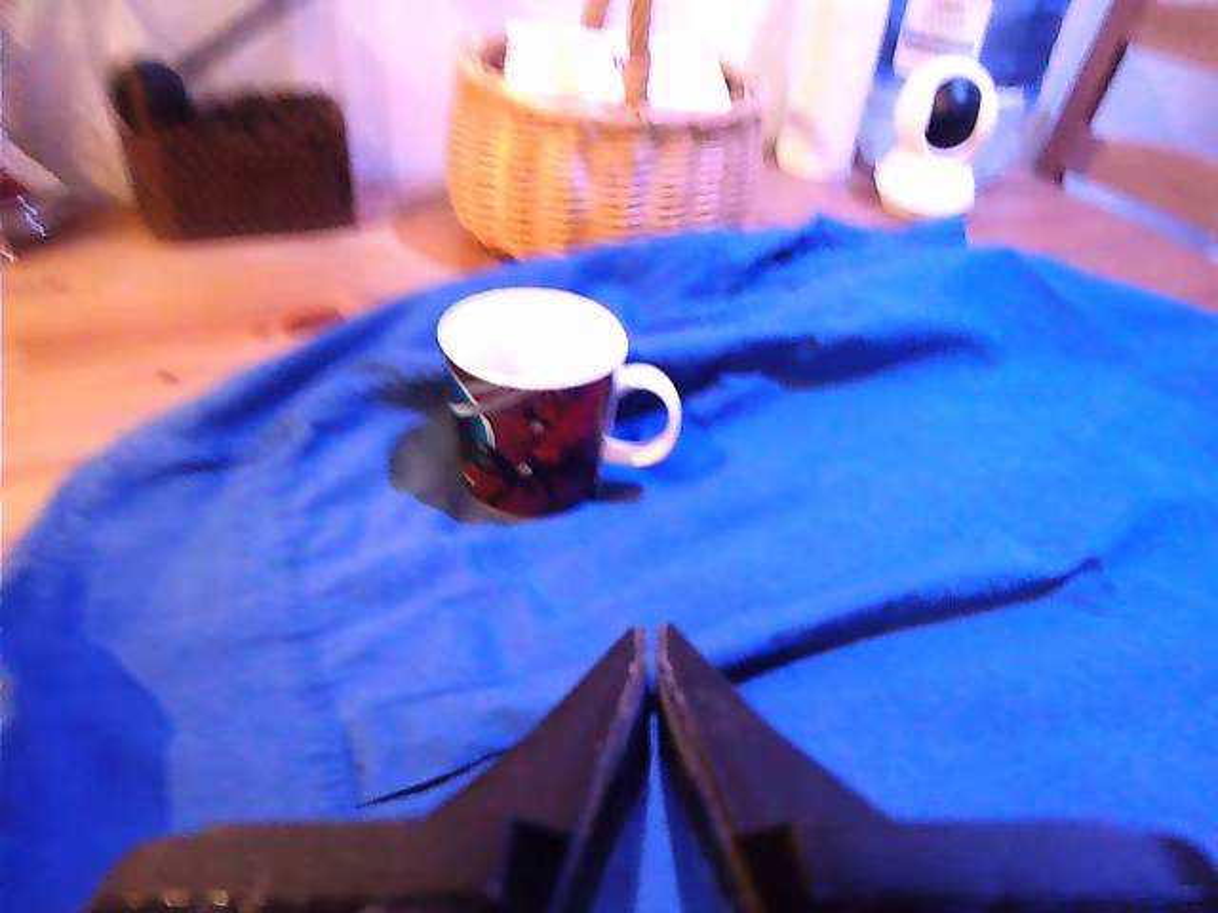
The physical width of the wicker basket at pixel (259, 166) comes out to 90 mm.
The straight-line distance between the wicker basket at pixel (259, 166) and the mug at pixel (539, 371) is 349 mm.
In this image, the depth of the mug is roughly 362 mm.
